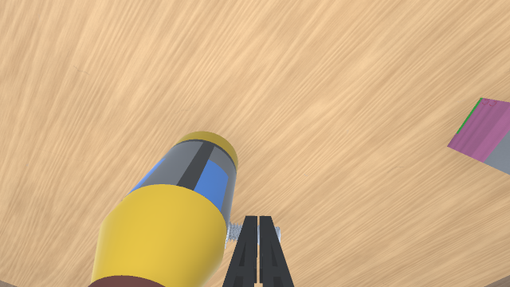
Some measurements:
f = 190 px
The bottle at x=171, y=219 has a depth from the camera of 6.6 cm.
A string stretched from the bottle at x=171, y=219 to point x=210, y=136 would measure 7.1 cm.
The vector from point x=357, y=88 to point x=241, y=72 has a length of 7.4 cm.
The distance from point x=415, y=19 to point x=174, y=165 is 15.1 cm.
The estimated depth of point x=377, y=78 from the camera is 12.0 cm.
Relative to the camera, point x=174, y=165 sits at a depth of 9.1 cm.
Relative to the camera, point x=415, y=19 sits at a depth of 10.7 cm.
